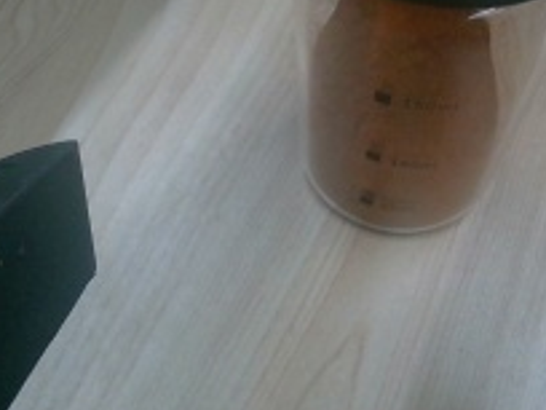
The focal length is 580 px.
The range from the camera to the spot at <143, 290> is nine inches.
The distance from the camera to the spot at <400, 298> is nine inches.
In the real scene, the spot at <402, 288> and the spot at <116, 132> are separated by six inches, point to point.
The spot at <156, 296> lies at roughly nine inches from the camera.
